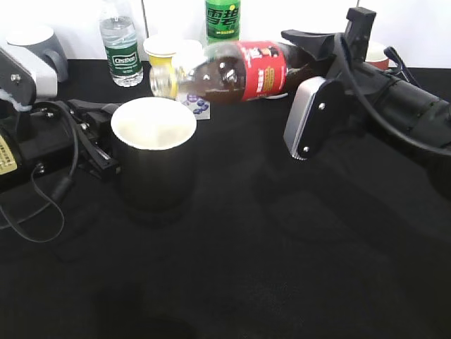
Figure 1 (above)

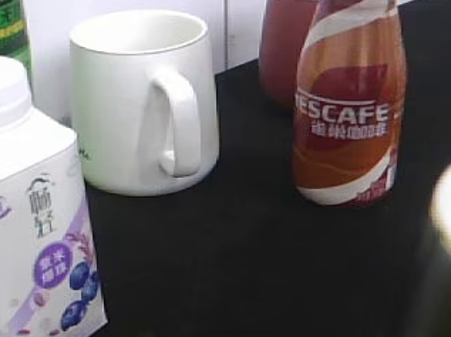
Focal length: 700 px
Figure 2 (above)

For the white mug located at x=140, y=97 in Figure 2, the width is 3 inches.
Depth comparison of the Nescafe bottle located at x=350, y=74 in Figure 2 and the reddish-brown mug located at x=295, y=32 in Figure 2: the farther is the reddish-brown mug.
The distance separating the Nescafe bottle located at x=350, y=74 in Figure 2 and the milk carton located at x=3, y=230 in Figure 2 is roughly 8 inches.
